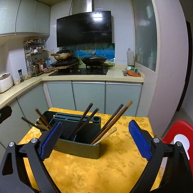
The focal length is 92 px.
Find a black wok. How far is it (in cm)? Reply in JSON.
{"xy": [94, 60], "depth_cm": 95.8}
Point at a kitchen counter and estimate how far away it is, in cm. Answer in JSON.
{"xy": [81, 78], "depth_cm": 91.9}
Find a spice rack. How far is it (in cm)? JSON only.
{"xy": [36, 57], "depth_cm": 111.3}
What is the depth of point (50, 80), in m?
1.00
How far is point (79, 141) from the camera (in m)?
0.29
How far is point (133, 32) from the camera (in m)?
1.02
